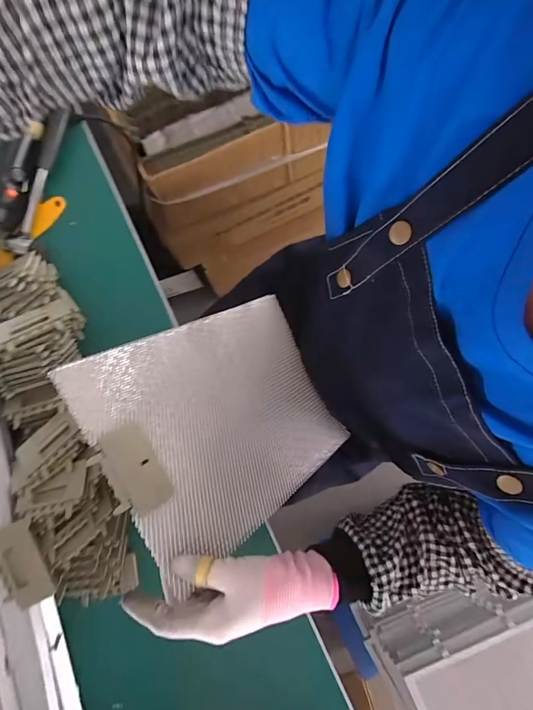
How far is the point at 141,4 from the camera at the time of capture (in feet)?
0.80

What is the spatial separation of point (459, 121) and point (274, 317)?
1.237ft

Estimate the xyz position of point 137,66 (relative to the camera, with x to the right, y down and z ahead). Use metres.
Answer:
(-0.090, -0.201, 0.259)

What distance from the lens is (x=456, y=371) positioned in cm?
25.5

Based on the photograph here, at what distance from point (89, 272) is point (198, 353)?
0.24 m

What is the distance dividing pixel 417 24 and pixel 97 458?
385 mm

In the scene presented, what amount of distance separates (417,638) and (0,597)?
24.60 inches

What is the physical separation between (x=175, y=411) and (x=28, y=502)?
176mm

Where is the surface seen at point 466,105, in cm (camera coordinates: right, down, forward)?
(10.1, -12.7, 18.9)

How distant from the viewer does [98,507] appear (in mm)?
406

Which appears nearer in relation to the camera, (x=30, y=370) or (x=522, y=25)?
(x=522, y=25)

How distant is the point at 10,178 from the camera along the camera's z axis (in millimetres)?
435

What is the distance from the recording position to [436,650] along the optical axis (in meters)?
0.58

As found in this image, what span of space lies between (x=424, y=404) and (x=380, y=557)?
165 millimetres

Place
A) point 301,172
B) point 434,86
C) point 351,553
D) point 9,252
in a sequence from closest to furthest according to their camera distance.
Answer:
point 434,86 < point 351,553 < point 9,252 < point 301,172

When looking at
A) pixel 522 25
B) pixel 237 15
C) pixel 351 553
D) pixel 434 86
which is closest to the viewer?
pixel 522 25

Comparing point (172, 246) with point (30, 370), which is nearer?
point (30, 370)

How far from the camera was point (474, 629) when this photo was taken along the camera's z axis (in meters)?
0.58

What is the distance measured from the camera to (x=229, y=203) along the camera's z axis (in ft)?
2.37

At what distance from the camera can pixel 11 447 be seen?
41.7 centimetres

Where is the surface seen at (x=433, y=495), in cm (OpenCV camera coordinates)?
(18.0, 15.2, 40.2)

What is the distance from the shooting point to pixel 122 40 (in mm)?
262

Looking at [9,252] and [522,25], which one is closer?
[522,25]
